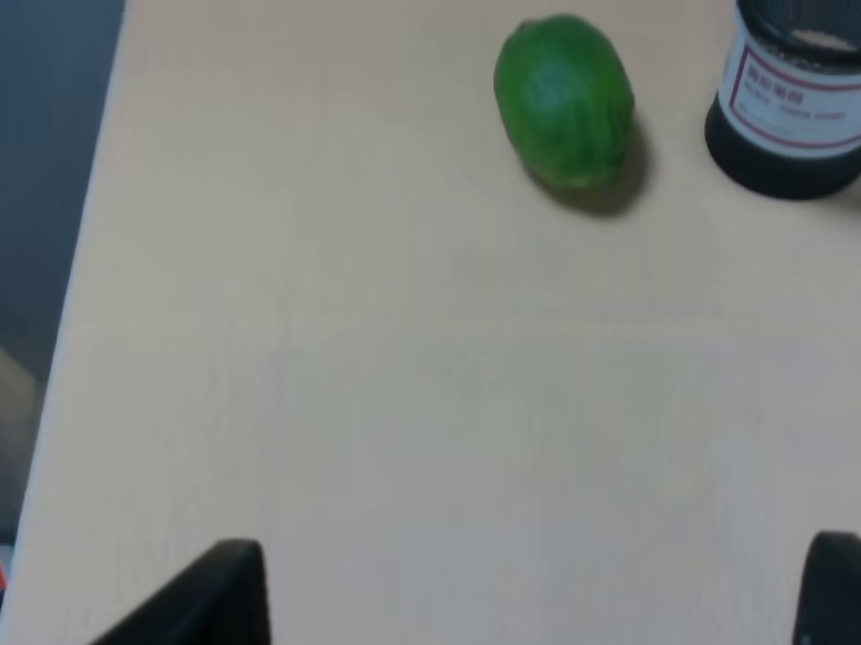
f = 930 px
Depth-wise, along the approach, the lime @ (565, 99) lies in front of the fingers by 29.5 cm.
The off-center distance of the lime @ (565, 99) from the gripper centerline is 2.5 cm right.
